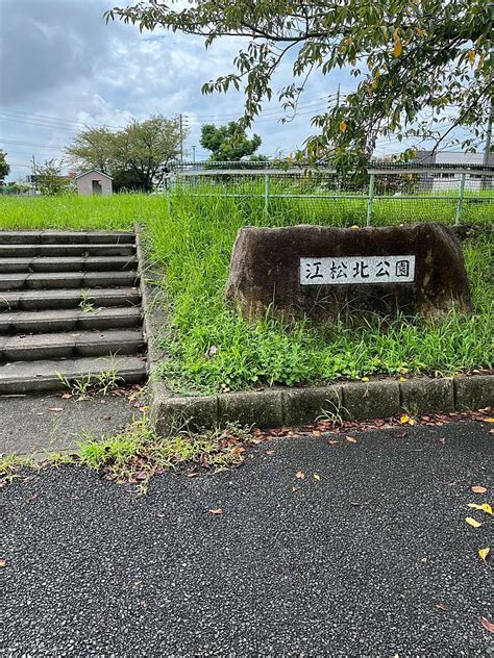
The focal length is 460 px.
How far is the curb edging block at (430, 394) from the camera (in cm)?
333.6
